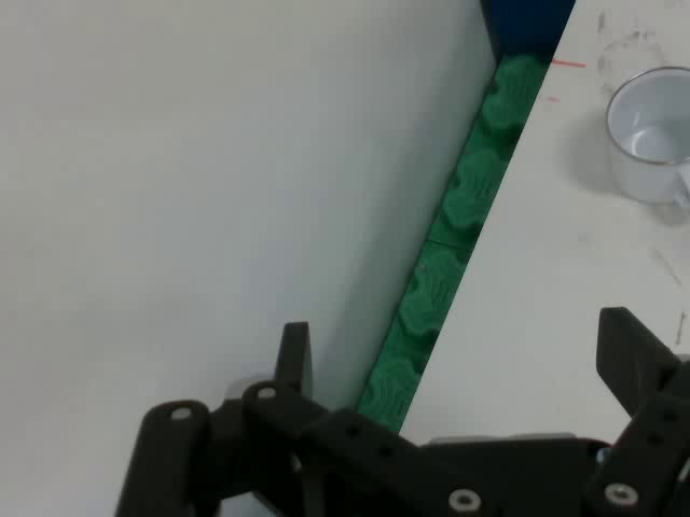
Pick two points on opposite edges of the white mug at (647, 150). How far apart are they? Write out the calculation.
Actual size: about 10.5 cm
Opposite edges: (647, 70), (647, 201)
Size in pixels = 201 - 70 = 131 px
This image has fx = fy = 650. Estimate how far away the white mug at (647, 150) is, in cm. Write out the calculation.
Distance = focal length * actual size / size in pixels = 650 * 10.5 / 131 = 52.1 cm
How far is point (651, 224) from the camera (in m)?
0.54
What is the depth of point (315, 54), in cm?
56.9
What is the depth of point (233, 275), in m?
0.54
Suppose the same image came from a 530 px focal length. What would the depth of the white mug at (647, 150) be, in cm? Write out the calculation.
Distance = focal length * actual size / size in pixels = 530 * 10.5 / 131 = 42.5 cm
